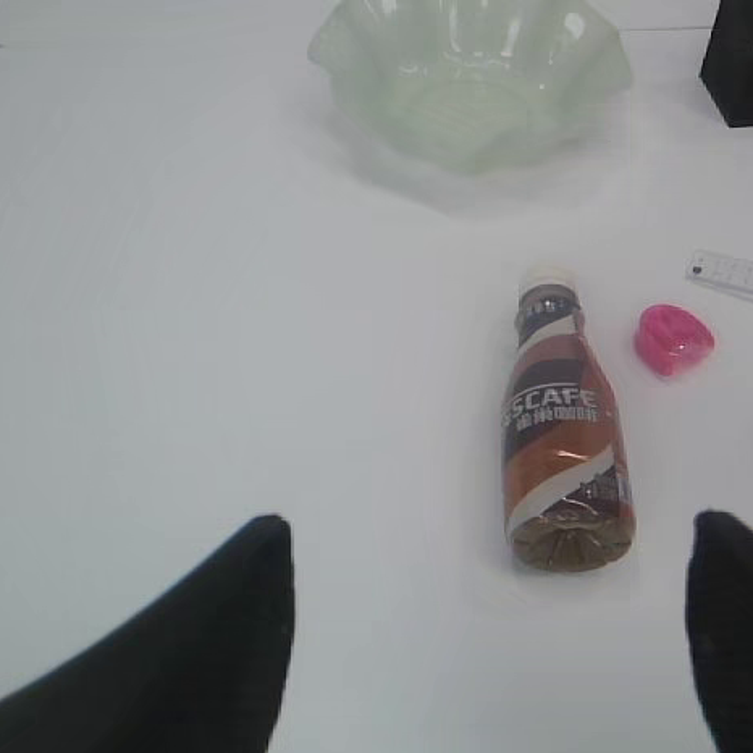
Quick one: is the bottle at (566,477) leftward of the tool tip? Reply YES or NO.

NO

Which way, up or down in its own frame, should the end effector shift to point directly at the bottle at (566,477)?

down

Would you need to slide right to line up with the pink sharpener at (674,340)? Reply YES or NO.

YES

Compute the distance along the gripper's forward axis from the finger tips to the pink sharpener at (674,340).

319 millimeters

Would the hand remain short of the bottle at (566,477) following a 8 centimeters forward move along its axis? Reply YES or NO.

YES

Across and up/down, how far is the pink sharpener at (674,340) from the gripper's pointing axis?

right by 107 millimeters and down by 75 millimeters

